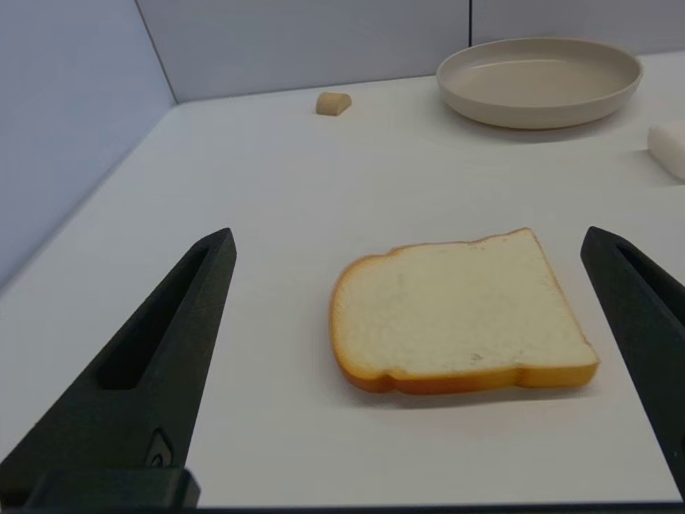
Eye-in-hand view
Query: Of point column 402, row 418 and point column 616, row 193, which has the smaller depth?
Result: point column 402, row 418
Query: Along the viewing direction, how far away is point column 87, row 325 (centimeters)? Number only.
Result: 33.4
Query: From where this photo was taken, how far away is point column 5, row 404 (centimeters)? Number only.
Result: 29.1
